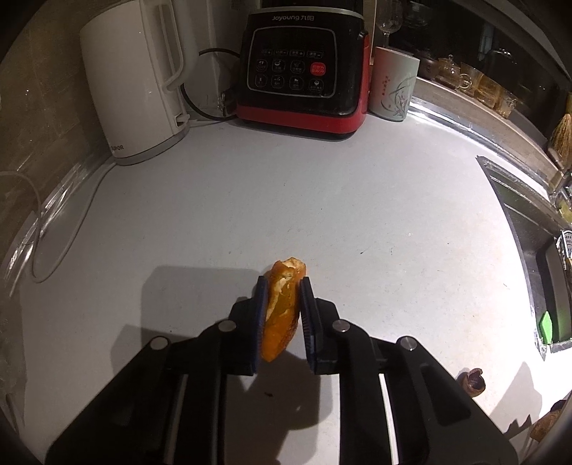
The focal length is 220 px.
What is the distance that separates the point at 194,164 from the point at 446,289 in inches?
12.10

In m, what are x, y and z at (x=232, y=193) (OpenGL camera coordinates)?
(-0.050, 0.040, -0.219)

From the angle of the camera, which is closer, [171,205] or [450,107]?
[171,205]

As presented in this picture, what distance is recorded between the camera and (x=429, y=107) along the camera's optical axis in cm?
35.8

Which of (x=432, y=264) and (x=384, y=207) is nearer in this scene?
(x=432, y=264)

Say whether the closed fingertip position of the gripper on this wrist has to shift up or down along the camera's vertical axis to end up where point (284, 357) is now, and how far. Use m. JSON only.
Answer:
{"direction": "down", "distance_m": 0.045}

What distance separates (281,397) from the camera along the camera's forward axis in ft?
0.36

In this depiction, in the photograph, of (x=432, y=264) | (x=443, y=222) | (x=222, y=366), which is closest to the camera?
(x=222, y=366)

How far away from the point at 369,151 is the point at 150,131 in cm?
30.7

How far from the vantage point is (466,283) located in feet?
0.49

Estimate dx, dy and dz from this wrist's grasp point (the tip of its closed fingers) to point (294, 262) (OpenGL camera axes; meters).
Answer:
(0.008, 0.016, -0.006)

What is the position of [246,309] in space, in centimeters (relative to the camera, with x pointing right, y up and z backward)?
(-1.6, -3.3, -9.2)

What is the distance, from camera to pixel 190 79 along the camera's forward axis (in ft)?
0.88

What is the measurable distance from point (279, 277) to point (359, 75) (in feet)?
0.87

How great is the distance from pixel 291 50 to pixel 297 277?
26.5 cm

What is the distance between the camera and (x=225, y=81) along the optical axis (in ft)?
1.00

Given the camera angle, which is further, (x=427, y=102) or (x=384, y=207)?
(x=427, y=102)

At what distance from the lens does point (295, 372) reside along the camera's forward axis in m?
0.12

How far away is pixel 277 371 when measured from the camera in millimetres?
121

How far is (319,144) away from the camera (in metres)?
0.28

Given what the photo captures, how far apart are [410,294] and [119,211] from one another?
31.0 centimetres

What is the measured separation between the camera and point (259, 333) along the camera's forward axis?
0.265ft

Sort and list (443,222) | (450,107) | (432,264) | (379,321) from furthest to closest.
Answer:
(450,107) > (443,222) > (432,264) > (379,321)

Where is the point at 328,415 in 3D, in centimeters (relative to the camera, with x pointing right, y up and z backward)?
(2.9, -11.4, -10.1)

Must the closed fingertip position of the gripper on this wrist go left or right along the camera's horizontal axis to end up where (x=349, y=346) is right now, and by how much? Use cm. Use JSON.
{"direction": "right", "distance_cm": 2.3}

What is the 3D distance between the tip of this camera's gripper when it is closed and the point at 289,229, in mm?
70

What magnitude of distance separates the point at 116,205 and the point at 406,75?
48.1 centimetres
